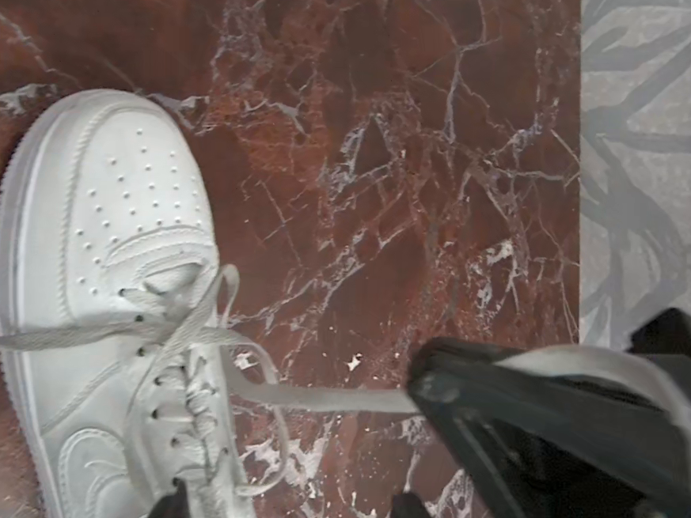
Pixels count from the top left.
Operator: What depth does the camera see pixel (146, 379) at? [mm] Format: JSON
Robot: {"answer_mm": 219}
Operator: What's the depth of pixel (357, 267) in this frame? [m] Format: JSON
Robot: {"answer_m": 0.422}
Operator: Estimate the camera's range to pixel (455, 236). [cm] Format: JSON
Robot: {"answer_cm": 51.2}
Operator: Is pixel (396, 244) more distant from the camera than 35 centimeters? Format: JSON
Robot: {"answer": true}
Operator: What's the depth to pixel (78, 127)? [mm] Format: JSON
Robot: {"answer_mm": 225}
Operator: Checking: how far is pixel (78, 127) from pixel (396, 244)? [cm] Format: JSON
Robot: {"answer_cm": 28.2}
